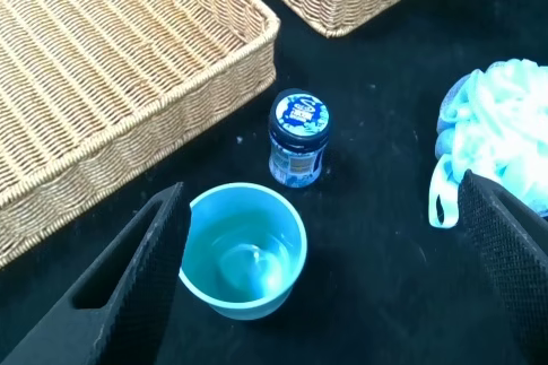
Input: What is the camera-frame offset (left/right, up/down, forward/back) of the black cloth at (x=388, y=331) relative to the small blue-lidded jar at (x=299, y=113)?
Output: 0.070 meters right, then 0.170 meters down, then 0.012 meters forward.
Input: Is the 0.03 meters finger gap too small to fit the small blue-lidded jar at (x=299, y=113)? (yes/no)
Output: Yes.
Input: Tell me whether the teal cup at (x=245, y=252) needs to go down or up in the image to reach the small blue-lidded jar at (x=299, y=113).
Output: Up.
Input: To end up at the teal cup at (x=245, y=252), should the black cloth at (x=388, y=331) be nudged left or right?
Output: Left.
